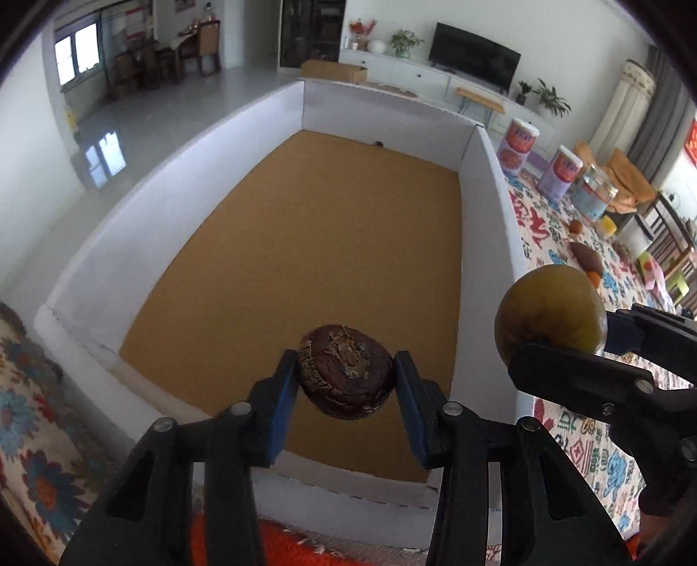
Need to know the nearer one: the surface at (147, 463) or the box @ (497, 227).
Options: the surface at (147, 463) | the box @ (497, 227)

the surface at (147, 463)

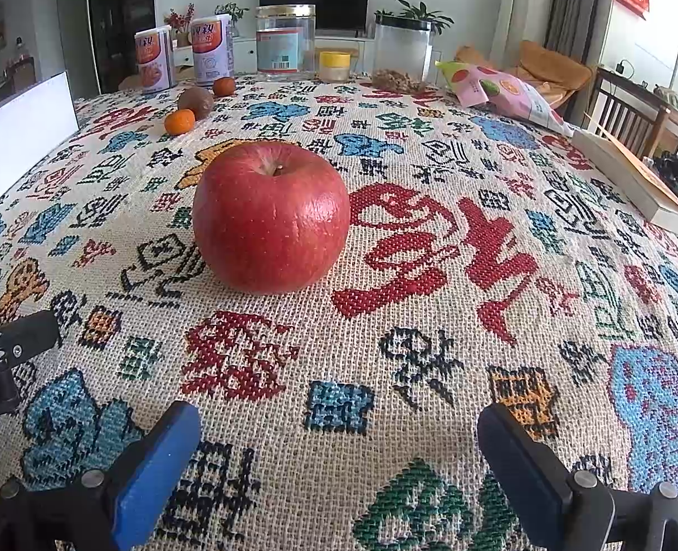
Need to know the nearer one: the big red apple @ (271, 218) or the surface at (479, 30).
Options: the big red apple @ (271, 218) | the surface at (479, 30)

the big red apple @ (271, 218)

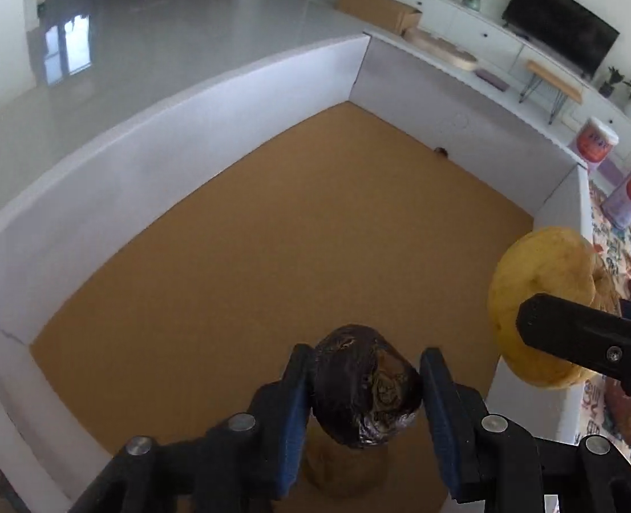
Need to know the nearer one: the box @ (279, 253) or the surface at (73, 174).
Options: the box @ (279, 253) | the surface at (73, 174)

the surface at (73, 174)

